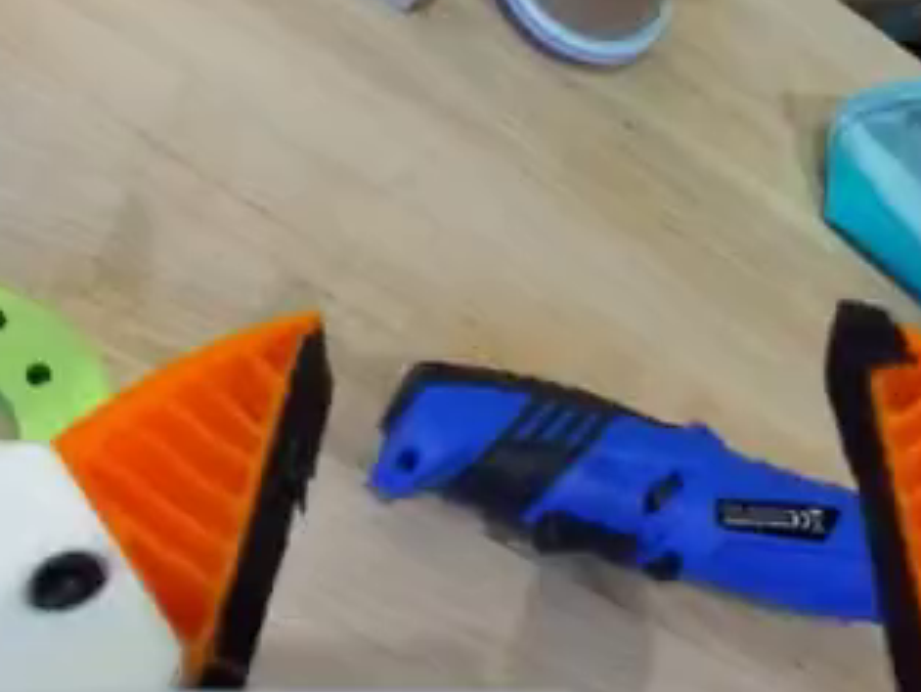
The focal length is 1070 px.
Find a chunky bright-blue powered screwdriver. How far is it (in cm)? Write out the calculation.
Pixel: (617, 485)
Edge pixels: (618, 561), (654, 419)
Size in pixels = √((654 − 618)² + (561 − 419)²) = 146 px
Actual size ≈ 4.7 cm
Distance from the camera = focal length × actual size / size in pixels = 1070 × 4.7 / 146 = 34.4 cm
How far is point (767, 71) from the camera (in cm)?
48.0
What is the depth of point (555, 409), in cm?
33.7
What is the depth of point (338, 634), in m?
0.320
